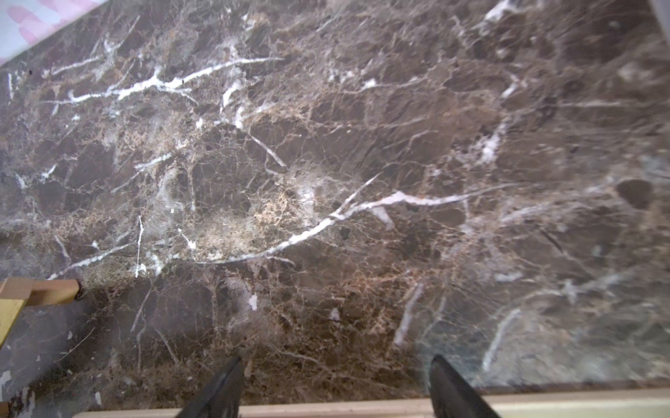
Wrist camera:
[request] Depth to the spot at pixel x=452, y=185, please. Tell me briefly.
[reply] From the viewpoint of this photo, the spot at pixel x=452, y=185 is 6.3 in away.
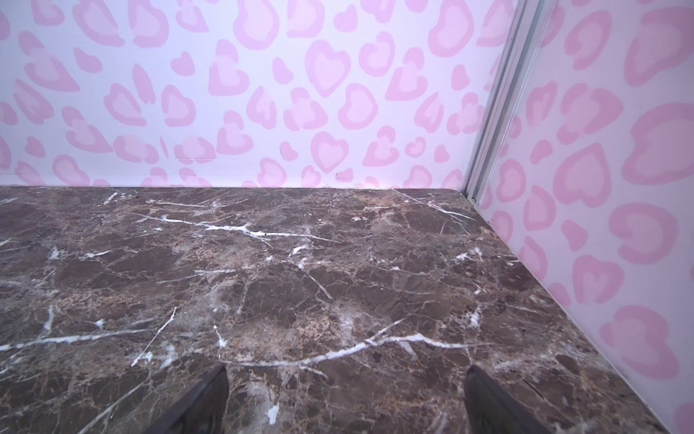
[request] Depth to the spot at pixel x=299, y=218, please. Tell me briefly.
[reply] From the viewpoint of this photo, the spot at pixel x=299, y=218 is 15.1 in away.
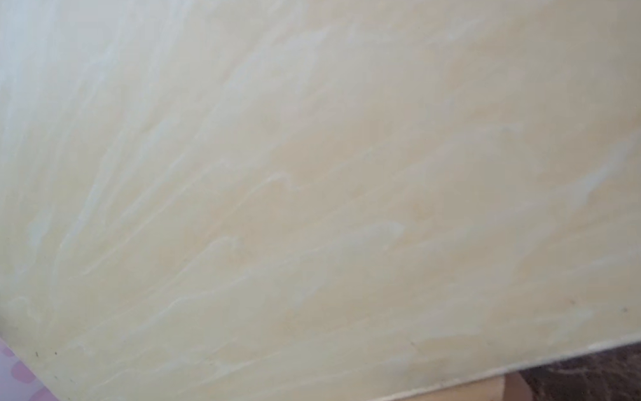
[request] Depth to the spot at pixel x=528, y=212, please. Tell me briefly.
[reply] From the viewpoint of this photo, the spot at pixel x=528, y=212 is 4.0 in away.
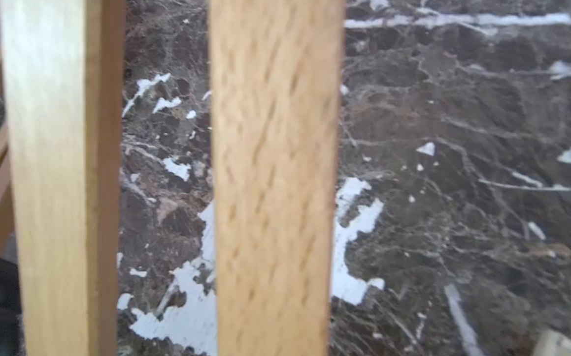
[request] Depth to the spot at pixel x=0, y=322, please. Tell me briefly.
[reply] From the viewpoint of this photo, the spot at pixel x=0, y=322 is 3.9 in away.
